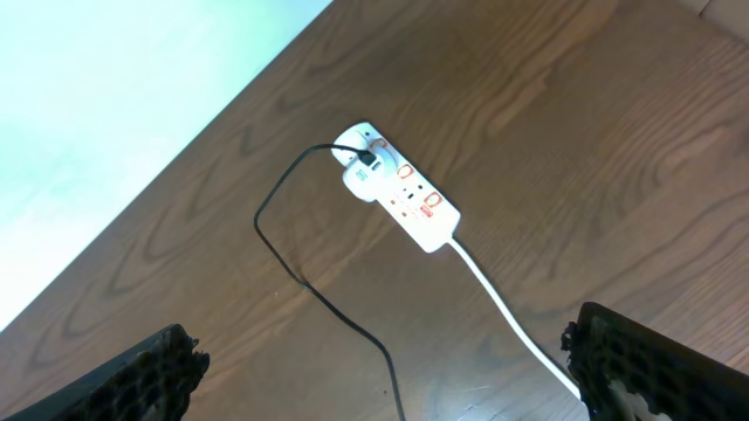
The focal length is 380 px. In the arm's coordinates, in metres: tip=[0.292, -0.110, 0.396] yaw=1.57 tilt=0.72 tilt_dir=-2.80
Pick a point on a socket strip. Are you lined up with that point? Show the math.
Socket strip: at (423, 211)
Going straight down, the gripper lands at: (464, 312)
Error right in the image ≈ -0.044 m
Error up in the image ≈ 0.125 m
Image right, in the arm's axes = (cos(yaw), sin(yaw)) = (cos(1.57), sin(1.57)) = (0.001, 1.000)
Image up, in the arm's axes = (-sin(yaw), cos(yaw)) = (-1.000, 0.001)
Move = error right × image right + error up × image up = -0.044 × (0.001, 1.000) + 0.125 × (-1.000, 0.001) = (-0.125, -0.044) m
Target = tip + move = (0.292, -0.110) + (-0.125, -0.044) = (0.167, -0.154) m
Distance to move = √((-0.125)² + (-0.044)²) = 0.133 m
Lined up (within 0.02 m)? 0.133 ≥ 0.02, so no
